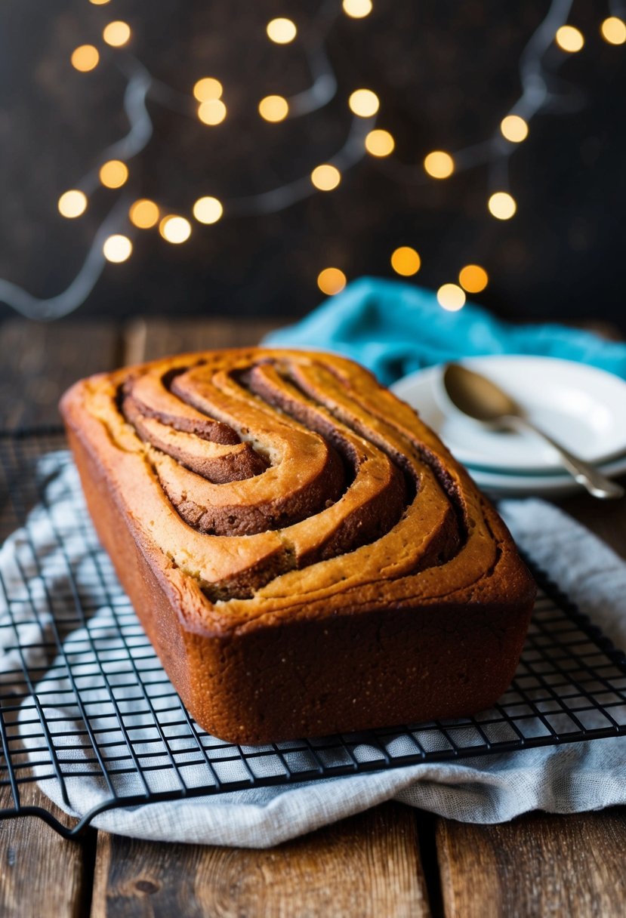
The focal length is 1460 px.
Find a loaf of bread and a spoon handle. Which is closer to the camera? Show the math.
Loaf of bread: pixel (297, 543), depth: about 61.1 cm
Spoon handle: pixel (574, 463), depth: about 78.1 cm
Depths: 61.1 < 78.1
Closer to the camera: loaf of bread
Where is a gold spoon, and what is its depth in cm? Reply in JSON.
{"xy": [515, 419], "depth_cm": 82.8}
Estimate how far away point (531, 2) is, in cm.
96.7
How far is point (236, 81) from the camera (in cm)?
98.9
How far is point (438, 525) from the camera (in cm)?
62.7
